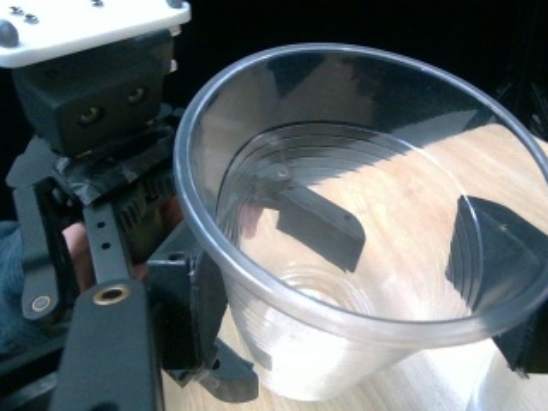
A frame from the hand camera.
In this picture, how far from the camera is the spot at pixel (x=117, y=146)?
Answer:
Approximately 160 mm
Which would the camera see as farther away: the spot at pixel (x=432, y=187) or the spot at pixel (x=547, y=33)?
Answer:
The spot at pixel (x=547, y=33)
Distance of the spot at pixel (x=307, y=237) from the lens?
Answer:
Approximately 159 mm
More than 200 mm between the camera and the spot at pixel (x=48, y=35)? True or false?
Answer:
False
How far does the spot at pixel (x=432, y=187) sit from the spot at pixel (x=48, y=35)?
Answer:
Approximately 138 mm
